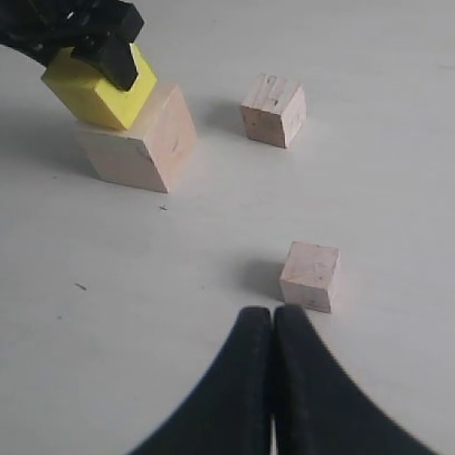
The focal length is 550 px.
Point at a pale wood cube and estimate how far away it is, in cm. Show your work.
Position in the image: (273, 108)
Edges: (265, 142), (282, 78)
Span in the image = sqrt((282 - 265)^2 + (142 - 78)^2) = 66 px
Physical span: about 6.7 cm
Distance = focal length * physical span / span in the image = 550 * 6.7 / 66 = 55.8 cm
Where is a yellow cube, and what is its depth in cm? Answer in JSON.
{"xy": [79, 86], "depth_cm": 45.8}
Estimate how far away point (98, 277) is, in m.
0.509
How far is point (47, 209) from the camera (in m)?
0.571
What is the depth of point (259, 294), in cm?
47.0
